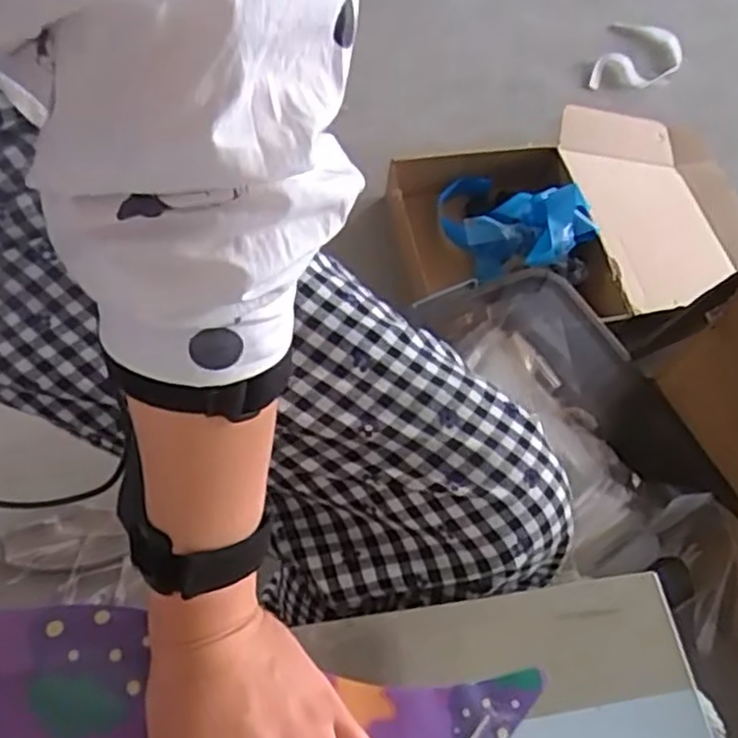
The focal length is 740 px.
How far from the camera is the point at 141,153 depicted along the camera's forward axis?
0.700 ft

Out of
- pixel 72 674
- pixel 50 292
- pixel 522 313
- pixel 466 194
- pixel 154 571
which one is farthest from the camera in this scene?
pixel 466 194

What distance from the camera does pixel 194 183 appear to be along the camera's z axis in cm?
21.5

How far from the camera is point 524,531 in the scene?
0.412 meters

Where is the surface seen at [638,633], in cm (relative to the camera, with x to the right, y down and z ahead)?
(14.9, 14.6, 40.8)

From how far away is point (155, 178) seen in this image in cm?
21.6

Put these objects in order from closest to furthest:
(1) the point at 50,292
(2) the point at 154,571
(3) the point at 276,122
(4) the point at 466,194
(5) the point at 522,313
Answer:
(3) the point at 276,122, (2) the point at 154,571, (1) the point at 50,292, (5) the point at 522,313, (4) the point at 466,194

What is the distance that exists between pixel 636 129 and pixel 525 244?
1.282 feet

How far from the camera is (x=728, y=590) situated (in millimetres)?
726

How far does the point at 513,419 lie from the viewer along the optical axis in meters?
0.426

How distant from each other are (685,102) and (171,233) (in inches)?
57.36

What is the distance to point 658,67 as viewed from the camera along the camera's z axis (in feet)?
4.589

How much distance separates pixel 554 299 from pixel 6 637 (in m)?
0.686

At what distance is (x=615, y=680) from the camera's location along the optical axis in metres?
0.390

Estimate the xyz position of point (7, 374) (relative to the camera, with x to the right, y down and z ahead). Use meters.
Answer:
(-0.198, 0.003, 0.406)

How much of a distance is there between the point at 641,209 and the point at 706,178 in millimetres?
147

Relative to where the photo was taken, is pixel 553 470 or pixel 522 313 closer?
pixel 553 470

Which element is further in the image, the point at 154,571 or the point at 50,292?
the point at 50,292

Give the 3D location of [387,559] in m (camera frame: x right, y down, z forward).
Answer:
(0.011, 0.110, 0.427)

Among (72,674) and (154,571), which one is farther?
(72,674)

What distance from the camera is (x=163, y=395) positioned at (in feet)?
0.886

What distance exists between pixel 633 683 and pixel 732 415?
43.0 centimetres

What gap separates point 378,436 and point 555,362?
57.9cm
